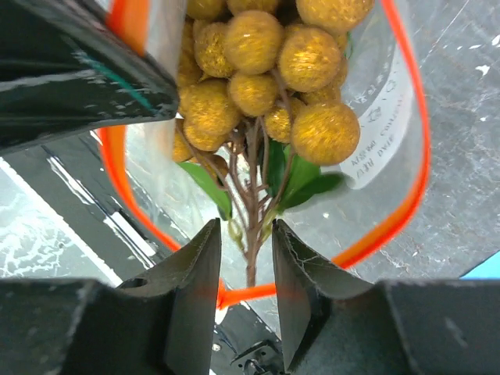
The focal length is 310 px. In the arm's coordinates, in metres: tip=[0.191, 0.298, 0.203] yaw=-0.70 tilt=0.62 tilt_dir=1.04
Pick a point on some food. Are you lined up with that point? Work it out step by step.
Food: pixel (325, 130)
Going straight down, the gripper lands at: (250, 209)
Error right in the picture ≈ 0.032 m
Error up in the picture ≈ 0.047 m
Picture right, in the arm's axes = (cos(yaw), sin(yaw)) = (cos(-0.70), sin(-0.70)) = (0.765, -0.644)
Picture up, in the arm's axes = (-sin(yaw), cos(yaw)) = (0.644, 0.765)
Move = error right * picture right + error up * picture up = 0.032 * (0.765, -0.644) + 0.047 * (0.644, 0.765) = (0.055, 0.015) m
Goal = tip + move = (0.191, 0.298) + (0.055, 0.015) = (0.246, 0.313) m
Distance to move = sqrt(0.055^2 + 0.015^2) = 0.057 m
Lined up (within 0.02 m)? 0.057 >= 0.02, so no
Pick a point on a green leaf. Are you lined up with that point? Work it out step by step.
Green leaf: pixel (221, 198)
Going straight down, the gripper lands at: (250, 209)
Error right in the picture ≈ -0.018 m
Error up in the picture ≈ 0.002 m
Picture right, in the arm's axes = (cos(yaw), sin(yaw)) = (cos(-0.70), sin(-0.70)) = (0.765, -0.644)
Picture up, in the arm's axes = (-sin(yaw), cos(yaw)) = (0.644, 0.765)
Move = error right * picture right + error up * picture up = -0.018 * (0.765, -0.644) + 0.002 * (0.644, 0.765) = (-0.012, 0.013) m
Goal = tip + move = (0.191, 0.298) + (-0.012, 0.013) = (0.179, 0.311) m
Distance to move = sqrt((-0.012)^2 + 0.013^2) = 0.018 m
Lined up (within 0.02 m)? 0.018 < 0.02, so yes
